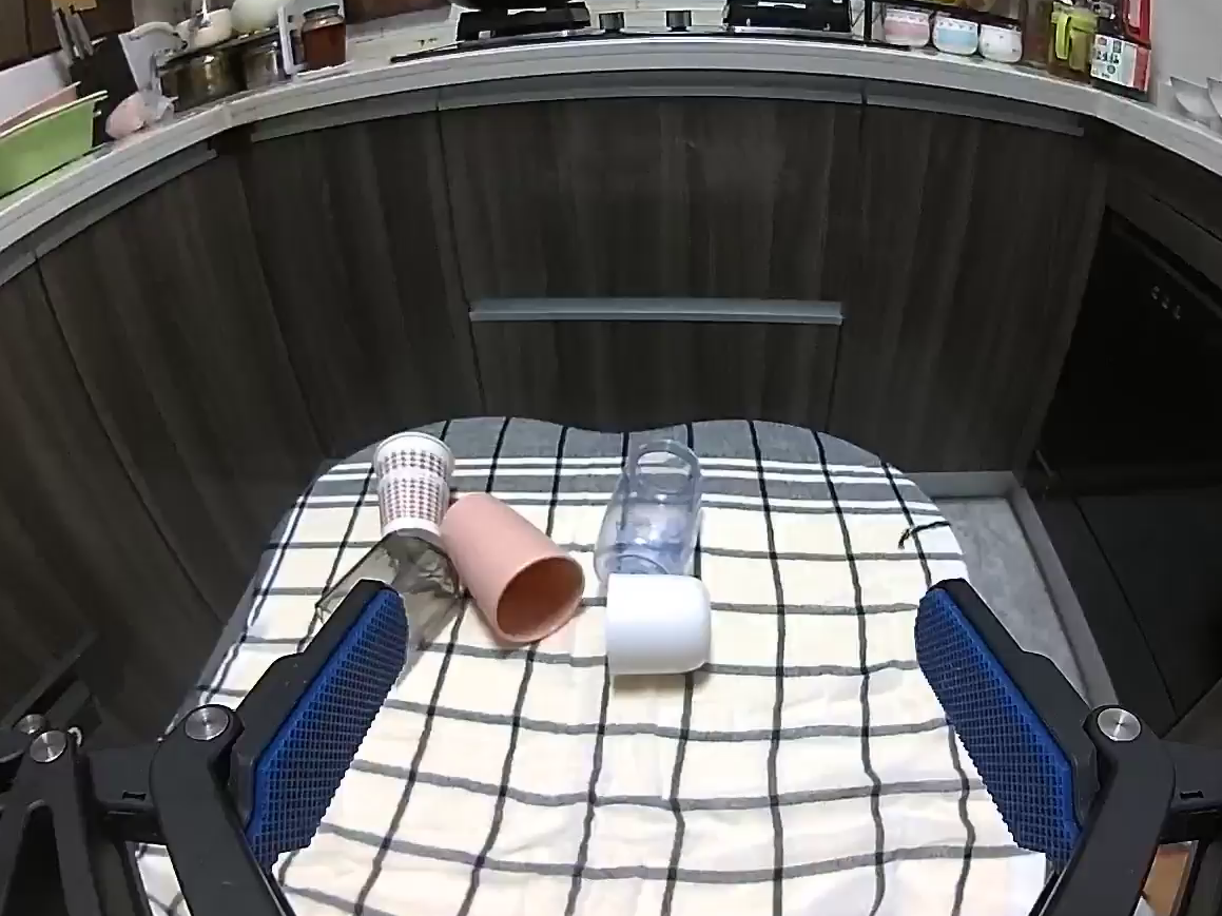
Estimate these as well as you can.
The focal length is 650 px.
Input: If the camera wanted to lean toward the patterned paper cup at <413, 488>, which way would it lean, left or right?
Output: left
Input: To line the white cup at <658, 625> up vertically with the patterned paper cup at <413, 488> in the picture, must the white cup at <658, 625> slide to the left?
Output: yes
